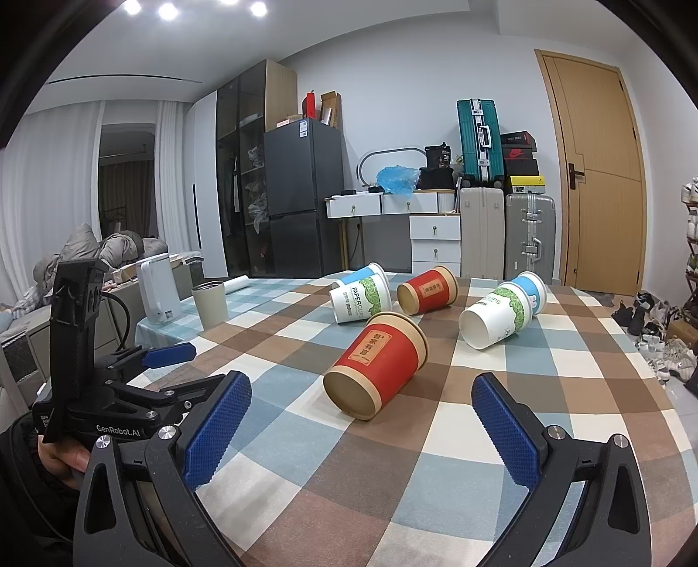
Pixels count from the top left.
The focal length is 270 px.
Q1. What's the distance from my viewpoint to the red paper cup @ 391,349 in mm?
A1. 238 mm.

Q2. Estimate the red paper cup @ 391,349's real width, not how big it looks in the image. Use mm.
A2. 61 mm.

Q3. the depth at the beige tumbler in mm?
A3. 587 mm.

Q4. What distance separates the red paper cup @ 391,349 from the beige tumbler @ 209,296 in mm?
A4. 535 mm.

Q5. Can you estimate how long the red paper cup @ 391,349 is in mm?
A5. 109 mm.

